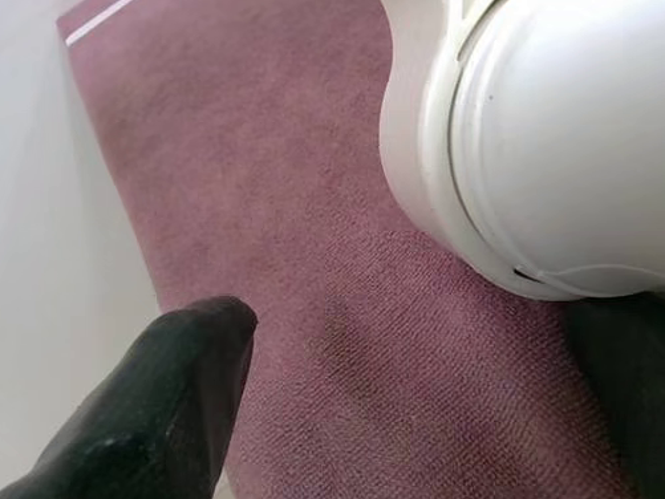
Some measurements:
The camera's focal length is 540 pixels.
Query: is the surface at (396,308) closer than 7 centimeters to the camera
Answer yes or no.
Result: no
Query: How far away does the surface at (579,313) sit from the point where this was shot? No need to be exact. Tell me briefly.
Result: Close to 9 centimeters.
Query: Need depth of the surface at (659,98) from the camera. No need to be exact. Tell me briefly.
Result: Roughly 6 centimeters from the viewpoint.
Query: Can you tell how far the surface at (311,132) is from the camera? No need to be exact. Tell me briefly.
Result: Approximately 18 centimeters.
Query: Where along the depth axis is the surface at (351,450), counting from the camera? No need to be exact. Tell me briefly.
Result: Somewhere near 11 centimeters.
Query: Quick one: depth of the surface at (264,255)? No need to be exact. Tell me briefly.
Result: Roughly 16 centimeters from the viewpoint.
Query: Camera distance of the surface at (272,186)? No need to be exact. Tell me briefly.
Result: 18 centimeters, roughly.
